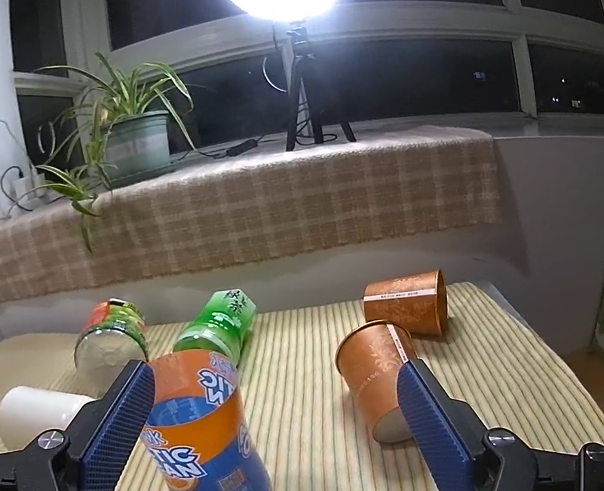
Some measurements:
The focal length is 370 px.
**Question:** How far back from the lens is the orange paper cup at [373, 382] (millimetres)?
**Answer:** 244 millimetres.

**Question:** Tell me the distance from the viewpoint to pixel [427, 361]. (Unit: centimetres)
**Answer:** 32.4 centimetres.

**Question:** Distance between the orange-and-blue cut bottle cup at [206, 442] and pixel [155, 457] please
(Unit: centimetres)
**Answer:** 3.2 centimetres.

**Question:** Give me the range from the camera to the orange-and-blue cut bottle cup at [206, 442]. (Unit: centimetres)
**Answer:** 14.7 centimetres.

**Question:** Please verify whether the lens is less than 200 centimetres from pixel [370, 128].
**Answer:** Yes.

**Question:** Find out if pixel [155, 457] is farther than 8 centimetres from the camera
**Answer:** Yes.

